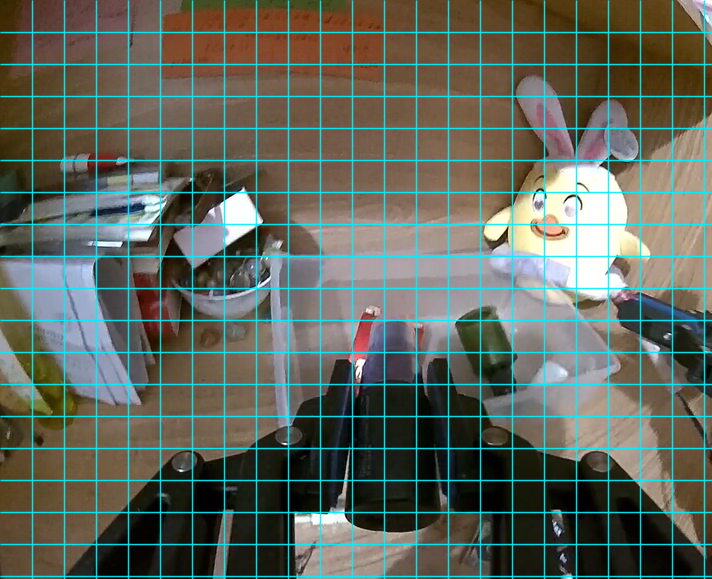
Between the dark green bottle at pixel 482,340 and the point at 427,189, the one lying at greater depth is the point at 427,189.
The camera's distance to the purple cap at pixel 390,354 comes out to 11.7 centimeters.
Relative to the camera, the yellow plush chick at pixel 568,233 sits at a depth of 32.2 centimeters.
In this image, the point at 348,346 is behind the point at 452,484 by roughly 24.5 centimeters.
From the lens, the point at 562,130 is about 33.0 centimeters away.
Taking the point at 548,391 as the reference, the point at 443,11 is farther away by 5.8 centimeters.
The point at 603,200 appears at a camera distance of 30.2 centimeters.
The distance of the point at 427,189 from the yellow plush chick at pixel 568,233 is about 16.9 centimeters.
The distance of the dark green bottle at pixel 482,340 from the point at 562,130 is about 27.9 centimeters.
